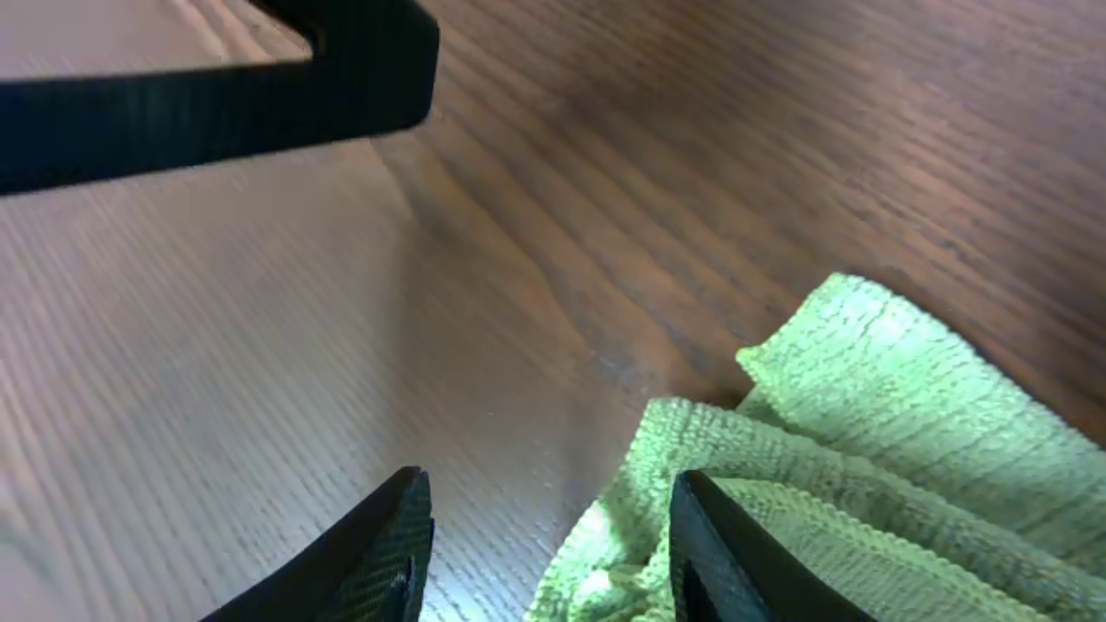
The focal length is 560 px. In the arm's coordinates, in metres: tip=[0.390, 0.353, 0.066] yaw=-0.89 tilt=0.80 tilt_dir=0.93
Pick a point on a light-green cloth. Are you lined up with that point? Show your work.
Light-green cloth: at (923, 484)
Where the gripper would land if lowered straight down: (592, 511)
Error right in the picture ≈ 0.076 m
Error up in the picture ≈ 0.005 m
Picture right, in the arm's axes = (cos(yaw), sin(yaw)) = (cos(-0.89), sin(-0.89)) = (0.629, -0.777)
Picture up, in the arm's axes = (-sin(yaw), cos(yaw)) = (0.777, 0.629)
Move = error right * picture right + error up * picture up = 0.076 * (0.629, -0.777) + 0.005 * (0.777, 0.629) = (0.052, -0.056) m
Target = tip + move = (0.390, 0.353) + (0.052, -0.056) = (0.442, 0.297) m
Length of the move = sqrt(0.052^2 + (-0.056)^2) = 0.076 m
Lined up (within 0.02 m)? 0.076 >= 0.02, so no
